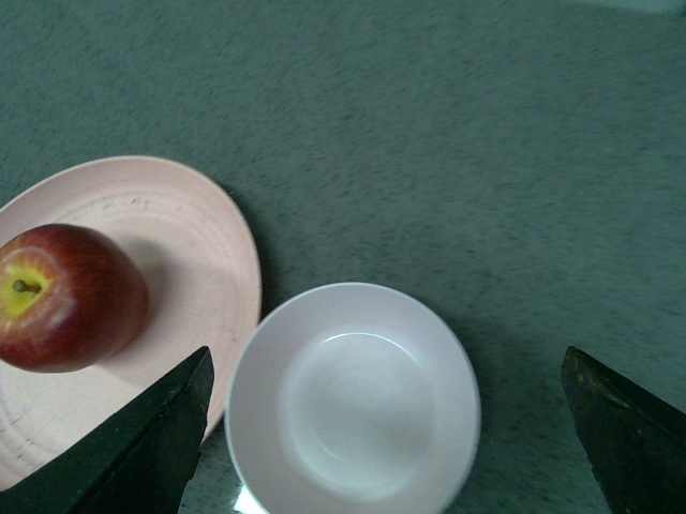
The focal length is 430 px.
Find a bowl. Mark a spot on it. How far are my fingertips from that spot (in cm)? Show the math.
Where the fingertips would meet: pixel (377, 358), depth ≈ 10.0 cm
Bowl: pixel (354, 411), depth ≈ 24.1 cm
Ahead = object depth - fingertip depth = 24.1 - 10.0 = 14.1 cm
Right of the fingertips ≈ -0.2 cm
Down from the fingertips ≈ 6.2 cm
Total distance = sqrt(ahead^2 + right^2 + down^2) = sqrt(14.1^2 + (-0.2)^2 + 6.2^2) = 15.4 cm
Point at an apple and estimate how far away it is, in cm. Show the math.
Position in the image: (72, 289)
Opposite edges: (74, 225), (74, 369)
Size in the image = 369 - 225 = 144 px
Actual size ≈ 7.7 cm
Depth = focal length * actual size / size in the image = 430 * 7.7 / 144 = 23.0 cm
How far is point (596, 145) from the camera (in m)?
0.288
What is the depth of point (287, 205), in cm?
30.3
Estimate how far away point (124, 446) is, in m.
0.068
